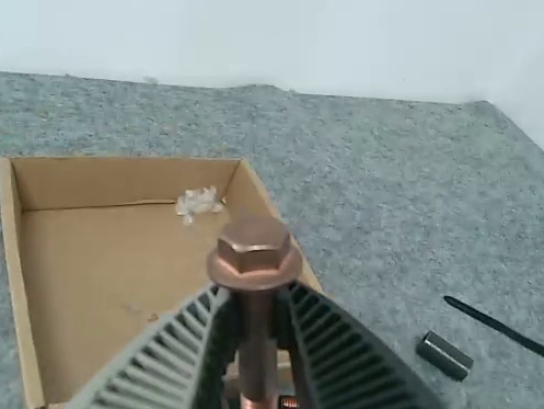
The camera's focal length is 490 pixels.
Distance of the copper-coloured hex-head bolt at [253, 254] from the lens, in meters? Somewhere near 0.10 m.
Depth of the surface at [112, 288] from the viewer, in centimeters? Around 29 cm.
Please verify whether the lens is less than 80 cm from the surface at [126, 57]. yes
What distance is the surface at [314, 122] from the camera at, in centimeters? Approximately 52 cm.
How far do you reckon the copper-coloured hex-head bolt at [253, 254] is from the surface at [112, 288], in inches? About 8 in, straight-line.
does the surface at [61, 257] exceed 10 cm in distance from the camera yes
